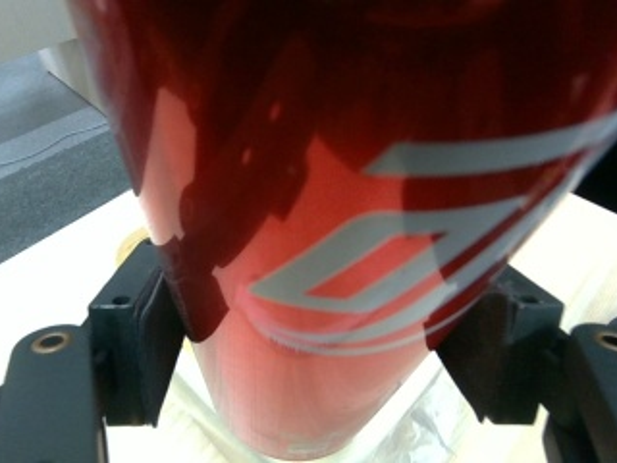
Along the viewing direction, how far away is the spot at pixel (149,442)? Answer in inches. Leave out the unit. 11.1
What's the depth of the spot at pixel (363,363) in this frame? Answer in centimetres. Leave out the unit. 7.1
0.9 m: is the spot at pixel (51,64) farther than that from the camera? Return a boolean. true
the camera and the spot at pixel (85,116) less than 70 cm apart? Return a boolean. false
